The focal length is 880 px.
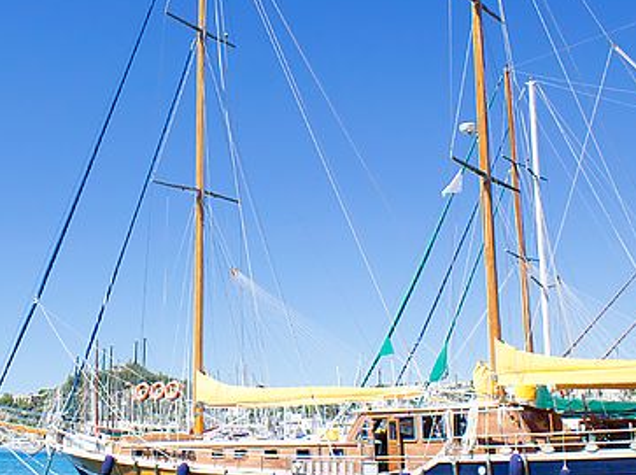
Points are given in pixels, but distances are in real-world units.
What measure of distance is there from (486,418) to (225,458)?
30.6ft

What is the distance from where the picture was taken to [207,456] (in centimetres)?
3242

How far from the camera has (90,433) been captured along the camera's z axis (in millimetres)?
37452

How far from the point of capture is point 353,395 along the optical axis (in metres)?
31.1

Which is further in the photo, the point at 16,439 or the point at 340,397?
the point at 16,439

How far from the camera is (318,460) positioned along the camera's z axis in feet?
101

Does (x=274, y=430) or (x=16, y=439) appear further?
(x=274, y=430)

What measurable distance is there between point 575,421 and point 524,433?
12130mm

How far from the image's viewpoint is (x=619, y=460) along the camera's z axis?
28321 mm

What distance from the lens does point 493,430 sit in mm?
30501

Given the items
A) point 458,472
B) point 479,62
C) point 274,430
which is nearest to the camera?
point 458,472

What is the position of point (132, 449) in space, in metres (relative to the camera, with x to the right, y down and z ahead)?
(-7.27, 8.38, 33.82)

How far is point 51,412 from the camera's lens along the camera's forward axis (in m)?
35.3

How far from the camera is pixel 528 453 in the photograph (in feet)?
96.3

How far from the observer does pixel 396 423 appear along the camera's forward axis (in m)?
31.3

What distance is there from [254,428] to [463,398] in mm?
19815

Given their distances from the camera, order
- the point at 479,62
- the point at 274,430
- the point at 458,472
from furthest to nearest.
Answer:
1. the point at 274,430
2. the point at 479,62
3. the point at 458,472

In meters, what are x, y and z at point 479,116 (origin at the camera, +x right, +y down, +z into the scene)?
(5.70, -4.39, 34.55)

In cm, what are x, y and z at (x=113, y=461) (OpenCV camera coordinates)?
(-800, 884, 3360)

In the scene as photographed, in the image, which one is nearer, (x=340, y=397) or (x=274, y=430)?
(x=340, y=397)

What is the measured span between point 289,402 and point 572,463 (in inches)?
355

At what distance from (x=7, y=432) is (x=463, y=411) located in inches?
736

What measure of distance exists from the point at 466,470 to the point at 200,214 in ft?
47.8
